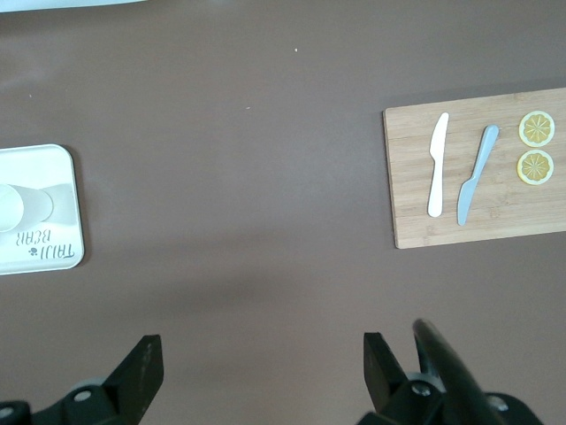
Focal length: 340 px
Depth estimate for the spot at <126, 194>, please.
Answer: 23.7 in.
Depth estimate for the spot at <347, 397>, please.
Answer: 24.2 in.
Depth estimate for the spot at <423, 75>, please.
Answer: 22.7 in.
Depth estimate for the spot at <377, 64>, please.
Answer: 22.7 in.
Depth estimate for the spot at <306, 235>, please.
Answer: 23.6 in.
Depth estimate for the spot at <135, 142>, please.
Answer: 23.5 in.
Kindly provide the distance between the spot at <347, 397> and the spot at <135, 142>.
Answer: 23.2 in.
